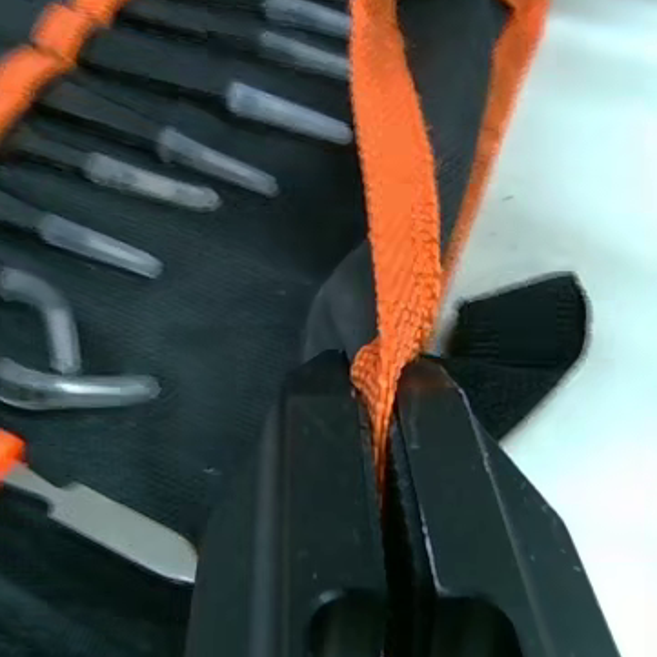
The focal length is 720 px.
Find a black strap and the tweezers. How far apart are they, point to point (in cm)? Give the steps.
Black strap: pixel (514, 343), depth ≈ 12.1 cm
Tweezers: pixel (175, 146), depth ≈ 15.1 cm
Difference across the image ≈ 7.3 cm
Depth difference = 15.1 - 12.1 = 3.0 cm
Distance = √(difference across the image² + depth difference²) = √(7.3² + 3.0²) = 7.9 cm
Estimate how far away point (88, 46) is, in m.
0.168
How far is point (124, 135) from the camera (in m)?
0.153
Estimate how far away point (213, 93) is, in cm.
16.0
